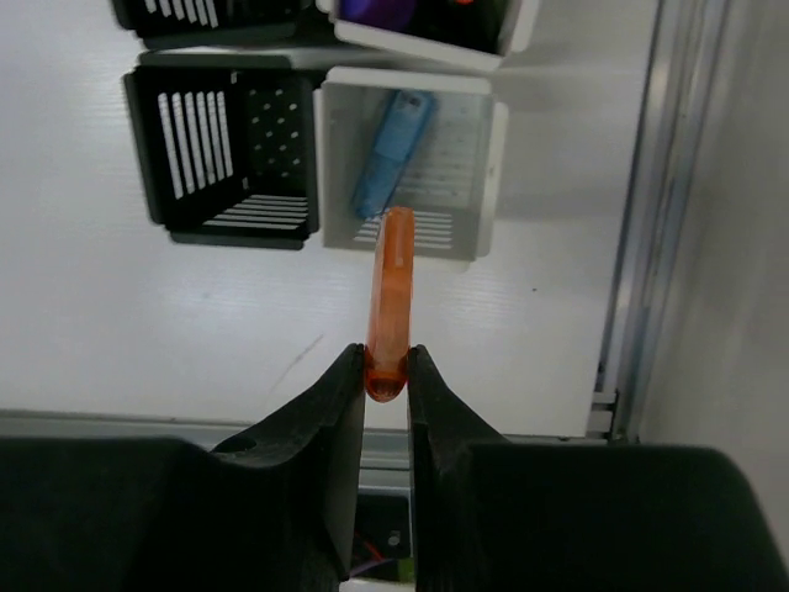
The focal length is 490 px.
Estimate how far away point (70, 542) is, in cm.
3.0
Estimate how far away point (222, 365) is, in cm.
39.6
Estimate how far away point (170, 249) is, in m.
0.357
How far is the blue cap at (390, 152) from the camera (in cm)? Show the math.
Physical size ≈ 2.2 cm
Endpoints: (374, 145), (408, 161)
Apparent size = √((408 - 374)² + (161 - 145)²) = 38 px
Distance = focal length × physical size / apparent size = 490 × 2.2 / 38 = 28.4 cm
